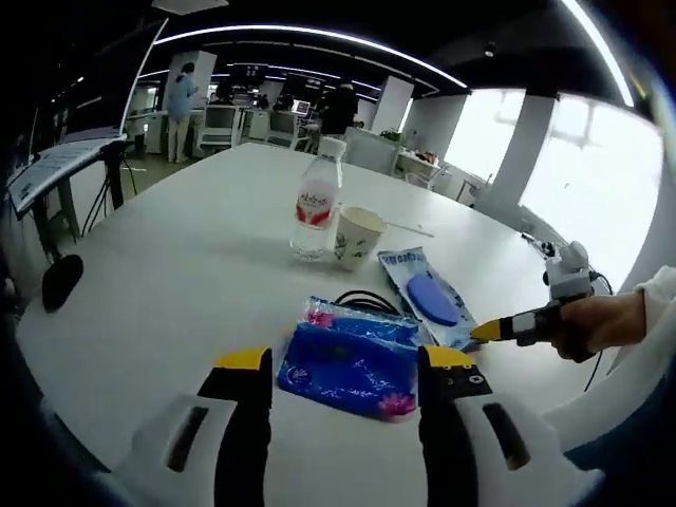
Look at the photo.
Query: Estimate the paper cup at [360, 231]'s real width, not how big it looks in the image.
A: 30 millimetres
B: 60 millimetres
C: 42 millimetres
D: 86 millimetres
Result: B
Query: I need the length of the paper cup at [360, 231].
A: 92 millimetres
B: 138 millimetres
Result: A
